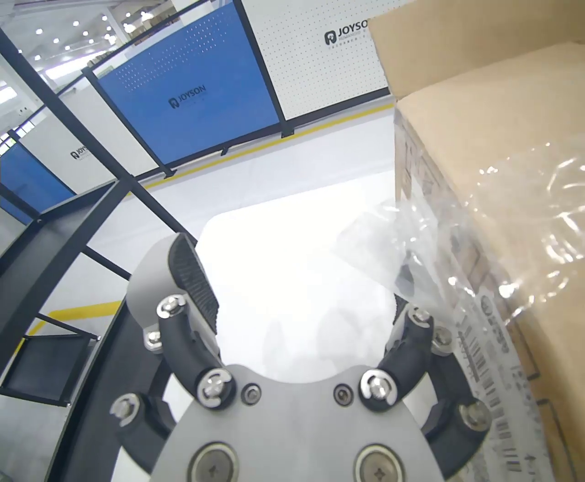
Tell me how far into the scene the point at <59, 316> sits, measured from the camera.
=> Approx. 142.2 cm
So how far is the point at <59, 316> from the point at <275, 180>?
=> Approx. 184.9 cm
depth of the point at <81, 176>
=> Approx. 231.3 cm
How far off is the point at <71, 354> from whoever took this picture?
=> Approx. 107.7 cm
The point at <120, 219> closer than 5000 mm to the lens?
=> Yes
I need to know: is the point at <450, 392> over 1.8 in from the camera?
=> Yes
